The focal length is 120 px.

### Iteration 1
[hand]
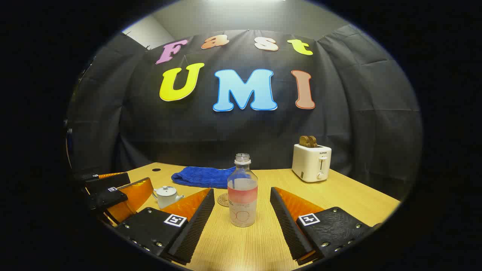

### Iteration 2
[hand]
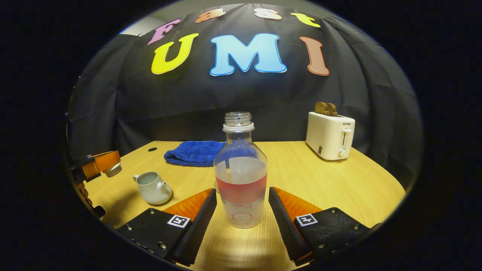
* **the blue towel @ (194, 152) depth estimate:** 40 centimeters
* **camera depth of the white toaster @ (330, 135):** 30 centimeters
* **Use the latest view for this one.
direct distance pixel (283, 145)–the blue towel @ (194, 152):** 37 centimeters
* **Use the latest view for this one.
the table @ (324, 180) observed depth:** 24 centimeters
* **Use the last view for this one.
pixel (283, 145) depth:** 52 centimeters
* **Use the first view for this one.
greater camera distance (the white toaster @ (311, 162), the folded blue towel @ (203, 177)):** the folded blue towel
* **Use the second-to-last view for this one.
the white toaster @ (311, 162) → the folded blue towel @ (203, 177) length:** 44 centimeters
